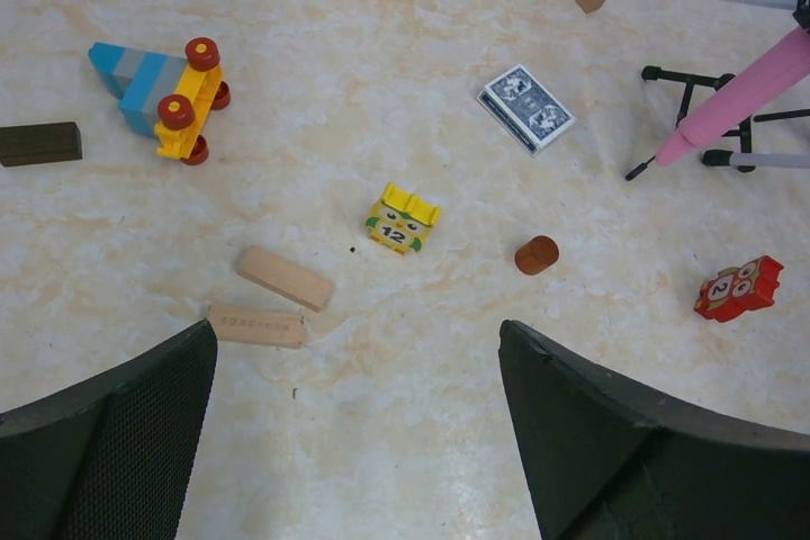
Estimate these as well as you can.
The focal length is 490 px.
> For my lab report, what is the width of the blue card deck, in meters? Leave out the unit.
0.089
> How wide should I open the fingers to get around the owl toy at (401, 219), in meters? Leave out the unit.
0.050
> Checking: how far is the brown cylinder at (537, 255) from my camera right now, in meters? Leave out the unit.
0.436
